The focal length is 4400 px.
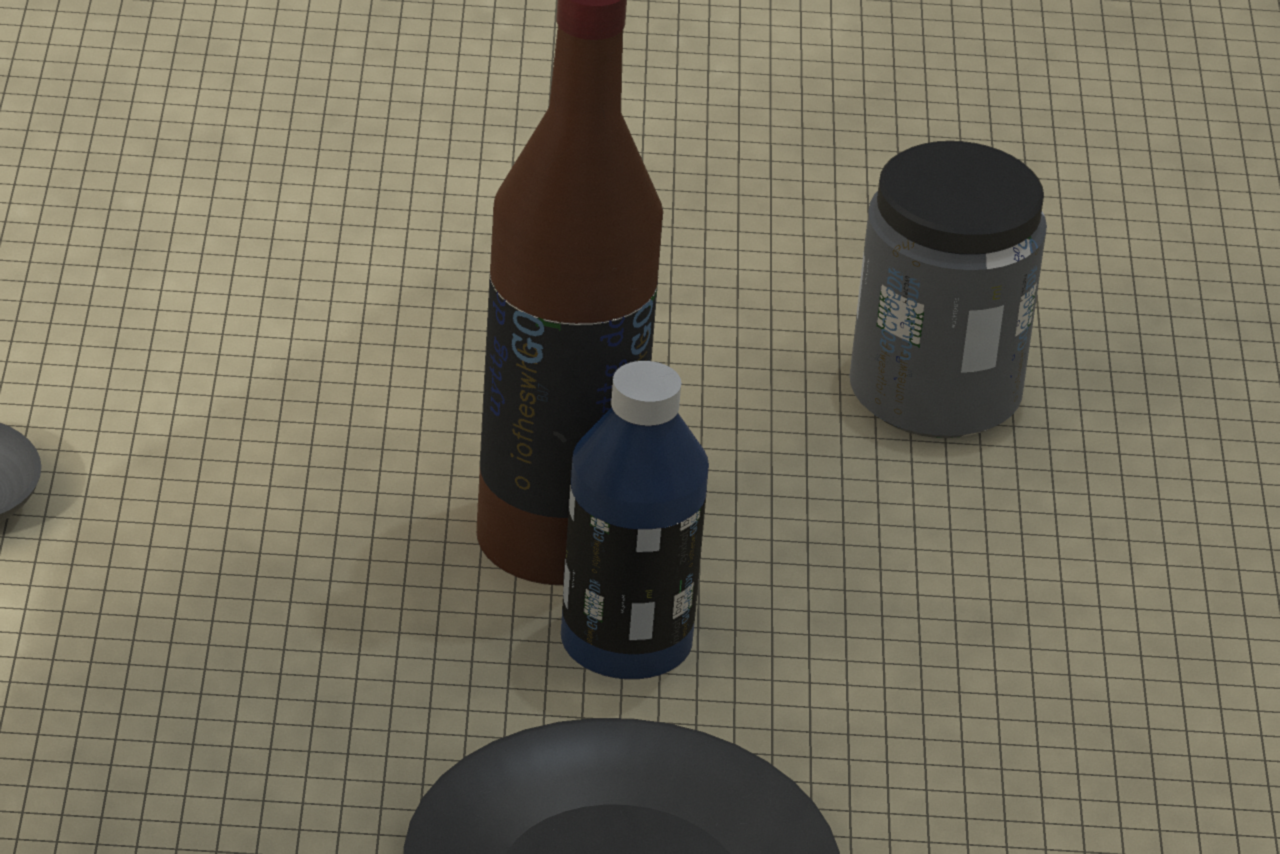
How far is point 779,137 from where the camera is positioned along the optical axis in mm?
2361

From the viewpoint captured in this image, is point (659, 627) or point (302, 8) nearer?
point (659, 627)

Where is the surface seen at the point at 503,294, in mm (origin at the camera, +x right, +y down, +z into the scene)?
(-61, -59, 1966)

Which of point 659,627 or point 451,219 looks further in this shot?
point 451,219

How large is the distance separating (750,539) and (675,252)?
237mm

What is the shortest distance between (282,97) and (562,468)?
0.44 m

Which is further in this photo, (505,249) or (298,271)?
(298,271)

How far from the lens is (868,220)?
6.956 feet

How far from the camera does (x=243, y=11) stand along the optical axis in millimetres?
2428

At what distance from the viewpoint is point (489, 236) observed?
7.445ft

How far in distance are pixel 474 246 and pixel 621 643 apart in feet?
1.14

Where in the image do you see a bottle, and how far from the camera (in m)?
(635,531), 1.943 m

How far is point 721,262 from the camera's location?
226.4 centimetres

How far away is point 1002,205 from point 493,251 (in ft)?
0.90

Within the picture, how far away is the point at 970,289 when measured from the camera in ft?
6.87

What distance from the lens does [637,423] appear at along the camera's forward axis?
75.88 inches

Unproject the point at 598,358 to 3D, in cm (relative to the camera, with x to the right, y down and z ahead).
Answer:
(-1.9, -3.1, 196.9)

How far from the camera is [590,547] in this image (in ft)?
6.43
